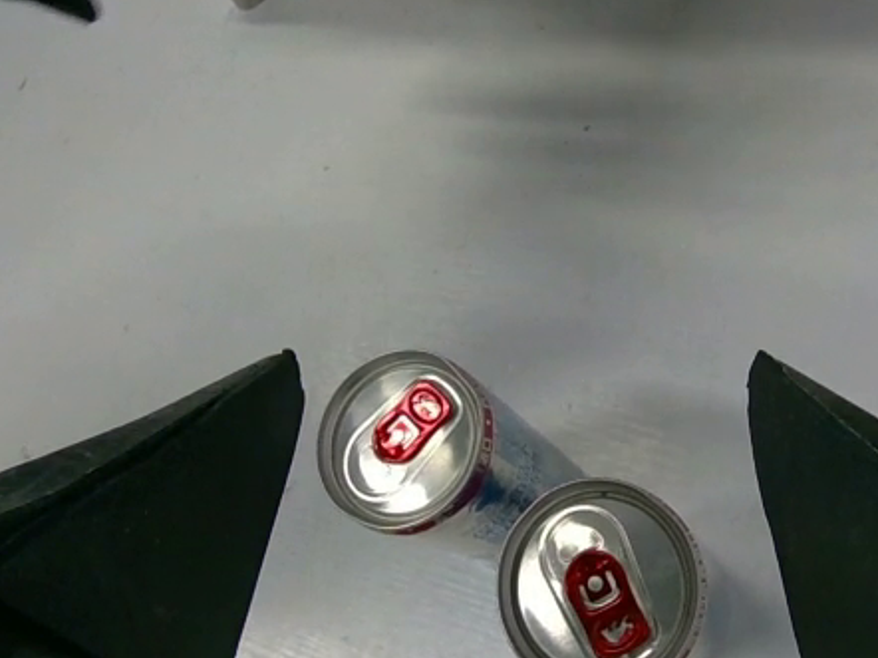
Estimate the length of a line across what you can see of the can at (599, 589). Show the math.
Real size ≈ 5.1 cm
Edges: (499, 589), (706, 589)
Size in pixels = 706 - 499 = 207 px
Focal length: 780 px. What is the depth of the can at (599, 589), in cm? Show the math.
Distance = focal length · real size / size in pixels = 780 · 5.1 / 207 = 19.2 cm
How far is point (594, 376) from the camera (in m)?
0.352
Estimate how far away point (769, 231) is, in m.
0.358
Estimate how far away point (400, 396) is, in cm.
22.6
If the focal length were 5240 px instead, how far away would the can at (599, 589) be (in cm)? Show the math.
Distance = focal length · real size / size in pixels = 5240 · 5.1 / 207 = 129.1 cm
